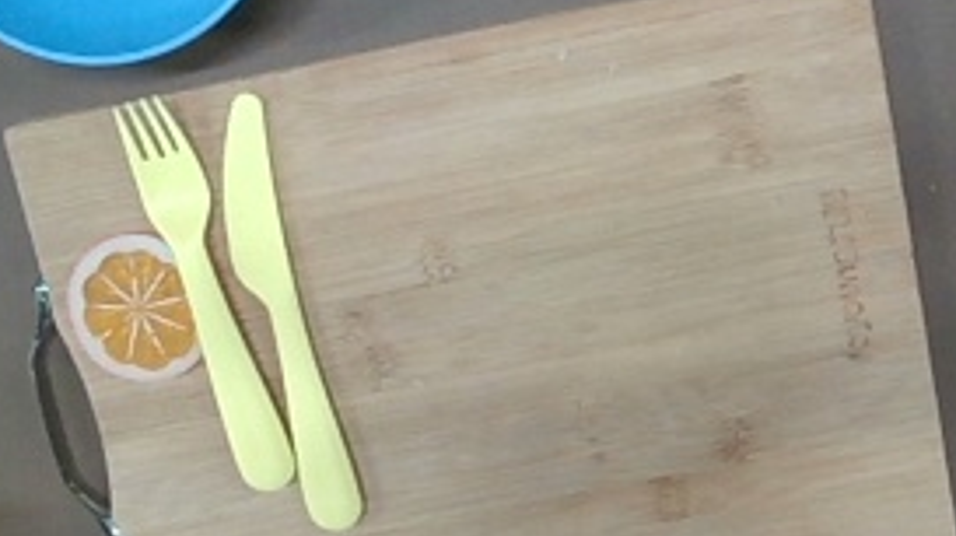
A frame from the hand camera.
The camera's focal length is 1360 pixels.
Find the true width of the orange at (124, 292). Tell me briefly. Close to 45 mm.
So how far away from us is the orange at (124, 292) in this picture? Tell me briefly. 517 mm.
